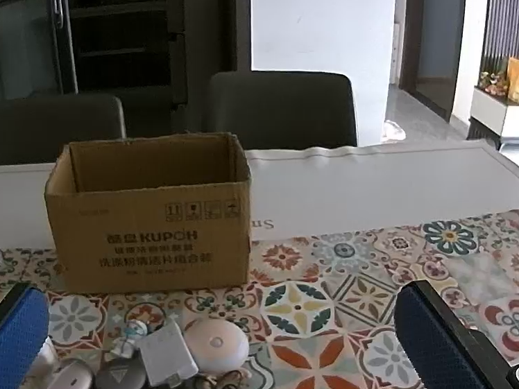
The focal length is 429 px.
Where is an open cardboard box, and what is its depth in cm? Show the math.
Location: (150, 222)
Endpoints: (47, 218), (249, 209)
Apparent span = √((249 − 47)² + (218 − 209)²) = 202 px
Physical span ≈ 22.9 cm
Distance = focal length × physical span ÷ apparent span = 429 × 22.9 ÷ 202 = 48.6 cm
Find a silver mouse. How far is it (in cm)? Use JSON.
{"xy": [68, 379], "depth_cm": 36.4}
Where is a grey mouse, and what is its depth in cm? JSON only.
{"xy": [121, 383], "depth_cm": 36.7}
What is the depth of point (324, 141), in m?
1.027
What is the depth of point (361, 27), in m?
1.595
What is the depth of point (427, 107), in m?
3.304
